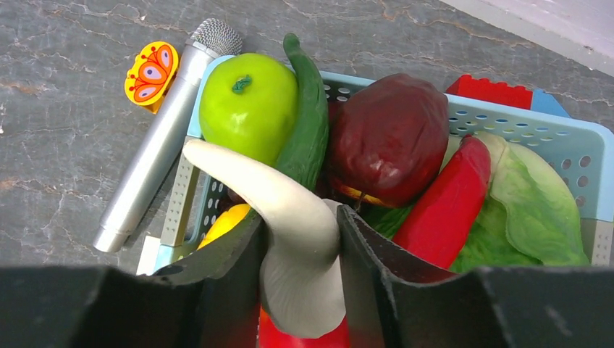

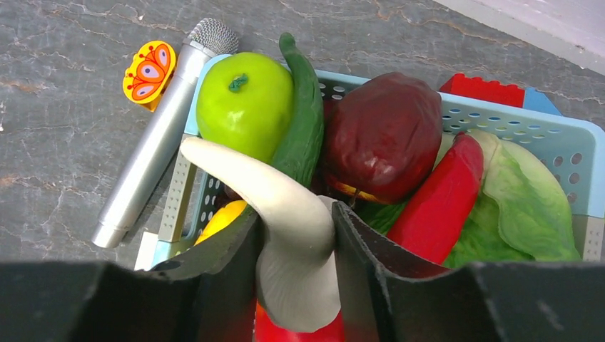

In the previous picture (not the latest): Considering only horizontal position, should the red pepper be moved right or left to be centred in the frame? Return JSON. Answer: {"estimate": "left"}
